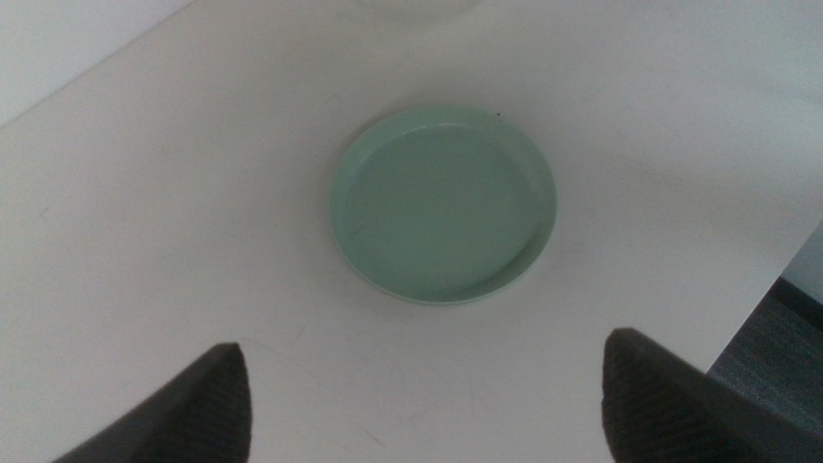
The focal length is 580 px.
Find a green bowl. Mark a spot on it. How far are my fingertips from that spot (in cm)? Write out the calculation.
Where the fingertips would meet: at (430, 383), depth ≈ 11.9 cm
Green bowl: at (445, 205), depth ≈ 50.6 cm
Ahead = object depth - fingertip depth = 50.6 - 11.9 = 38.7 cm
Right of the fingertips ≈ 2.6 cm
Down from the fingertips ≈ -5.4 cm
Distance = sqrt(ahead^2 + right^2 + down^2) = sqrt(38.7^2 + 2.6^2 + (-5.4)^2) = 39.2 cm
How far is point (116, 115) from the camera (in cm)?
59.0
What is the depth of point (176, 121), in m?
0.581
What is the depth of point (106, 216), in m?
0.527
